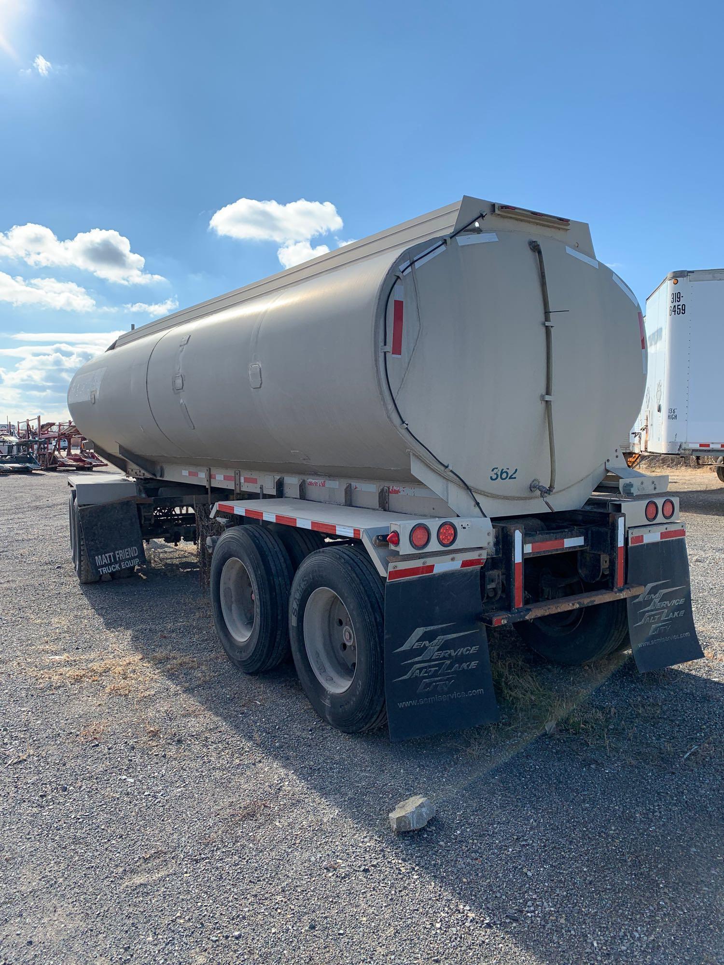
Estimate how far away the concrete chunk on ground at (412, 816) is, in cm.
323.6
